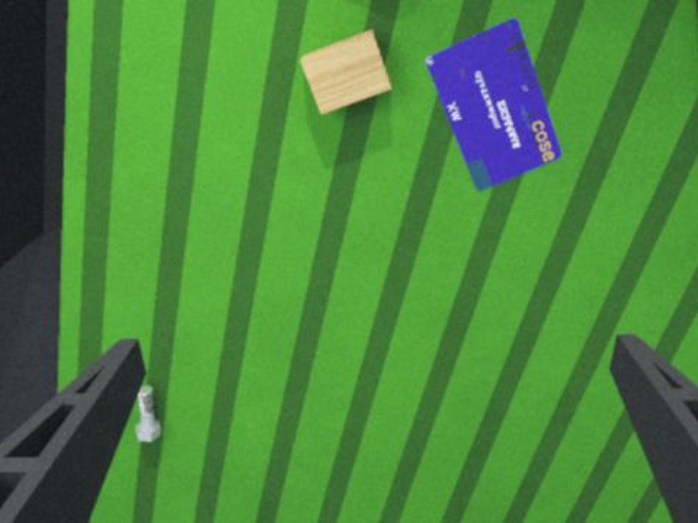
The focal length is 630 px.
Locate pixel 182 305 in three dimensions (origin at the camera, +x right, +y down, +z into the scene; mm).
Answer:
(-111, 30, 425)

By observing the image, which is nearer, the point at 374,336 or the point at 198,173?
the point at 198,173

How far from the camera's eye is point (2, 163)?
1.035m

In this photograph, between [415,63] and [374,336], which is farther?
[374,336]

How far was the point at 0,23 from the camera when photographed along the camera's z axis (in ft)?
3.095

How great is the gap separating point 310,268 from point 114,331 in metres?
0.145

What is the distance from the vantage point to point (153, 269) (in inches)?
16.28

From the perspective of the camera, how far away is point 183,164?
382 millimetres

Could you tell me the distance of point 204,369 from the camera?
1.466 ft

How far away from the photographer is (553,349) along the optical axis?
1.416ft

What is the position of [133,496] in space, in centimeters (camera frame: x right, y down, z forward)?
(-17.0, 18.5, 50.2)

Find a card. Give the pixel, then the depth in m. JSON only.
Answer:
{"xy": [495, 105], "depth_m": 0.360}

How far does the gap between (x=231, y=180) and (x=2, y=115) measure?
798 millimetres

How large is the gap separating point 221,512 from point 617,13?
44.9cm

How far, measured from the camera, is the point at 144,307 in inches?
16.78

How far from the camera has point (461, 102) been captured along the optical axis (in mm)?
360

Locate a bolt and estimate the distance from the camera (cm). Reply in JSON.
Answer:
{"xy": [147, 416], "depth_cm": 45.1}

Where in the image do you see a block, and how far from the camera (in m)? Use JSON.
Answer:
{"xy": [346, 71], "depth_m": 0.337}

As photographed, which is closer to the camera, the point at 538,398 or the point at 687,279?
the point at 687,279

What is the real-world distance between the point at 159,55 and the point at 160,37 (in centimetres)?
1.0
